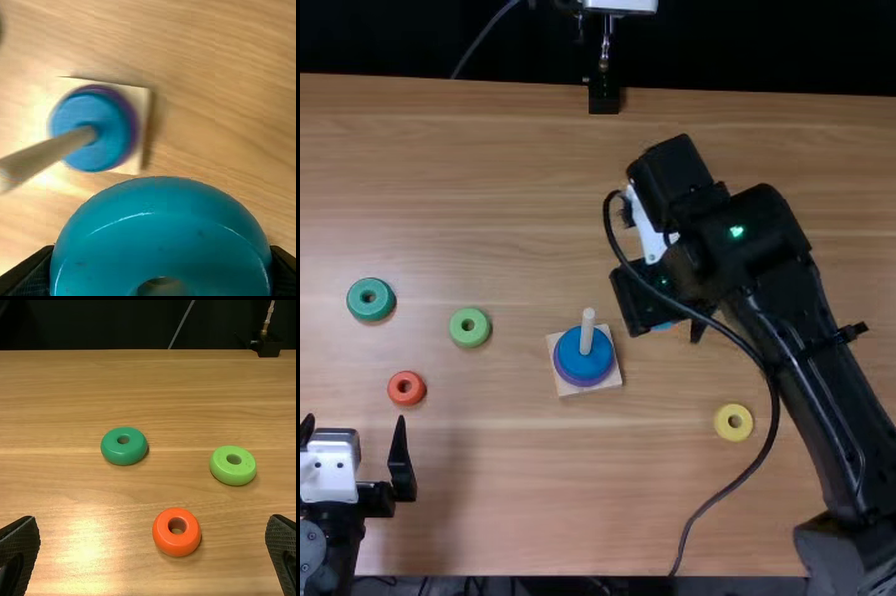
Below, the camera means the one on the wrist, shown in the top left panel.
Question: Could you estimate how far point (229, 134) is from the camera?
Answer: Point (229, 134) sits about 28.8cm away.

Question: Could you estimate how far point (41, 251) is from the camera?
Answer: Point (41, 251) sits about 8.7cm away.

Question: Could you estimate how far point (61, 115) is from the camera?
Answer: Point (61, 115) sits about 24.0cm away.

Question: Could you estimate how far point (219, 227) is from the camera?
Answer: Point (219, 227) sits about 7.5cm away.

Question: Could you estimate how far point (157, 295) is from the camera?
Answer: Point (157, 295) sits about 8.9cm away.

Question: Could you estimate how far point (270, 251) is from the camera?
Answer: Point (270, 251) sits about 8.4cm away.

